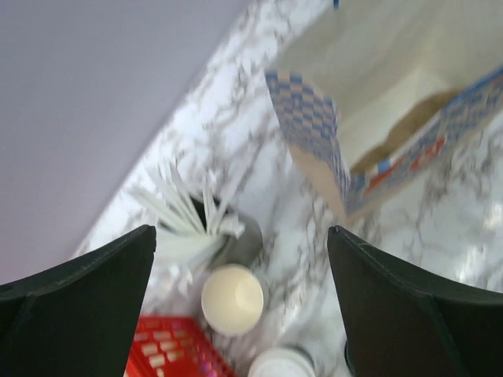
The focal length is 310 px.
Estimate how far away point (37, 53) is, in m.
0.39
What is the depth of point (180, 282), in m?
0.35
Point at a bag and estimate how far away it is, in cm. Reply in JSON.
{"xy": [372, 59], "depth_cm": 41.0}
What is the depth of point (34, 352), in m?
0.07
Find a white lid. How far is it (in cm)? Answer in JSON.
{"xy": [277, 361], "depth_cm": 37.6}
